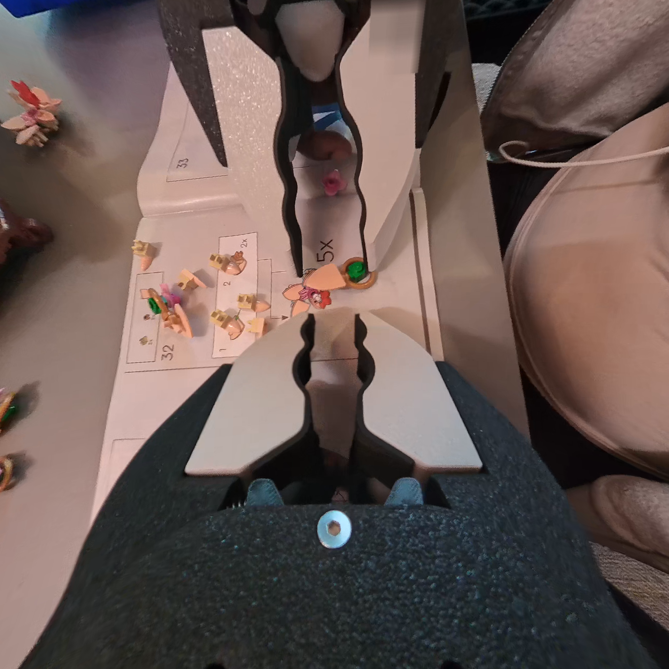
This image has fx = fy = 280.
Could you tell me how far apart point 511,640 and point 527,171 really are? -> 34.4 centimeters.
How far off is point 474,113 from point 614,97? -> 13.5 centimeters.
How far away does point 527,171 sit from the point where this was shot? -> 26.9 centimeters.
Give an estimate of the distance between point 185,71 and point 217,334. -> 11.0 centimeters.
Camera-to-point 185,71 range? -> 10.1 centimeters.
I'd like the distance from the camera to point 636,126. -> 18.4 centimeters.
